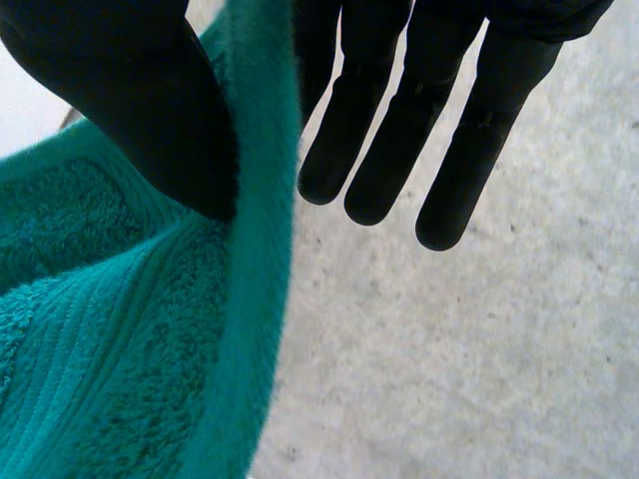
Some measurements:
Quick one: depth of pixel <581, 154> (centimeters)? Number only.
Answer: 66.7
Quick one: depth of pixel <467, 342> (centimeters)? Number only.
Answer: 66.1
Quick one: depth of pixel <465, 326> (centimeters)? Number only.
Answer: 66.5
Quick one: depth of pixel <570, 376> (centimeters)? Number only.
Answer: 62.0
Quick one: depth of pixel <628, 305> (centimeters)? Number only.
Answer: 61.6
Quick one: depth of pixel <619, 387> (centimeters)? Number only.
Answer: 60.3
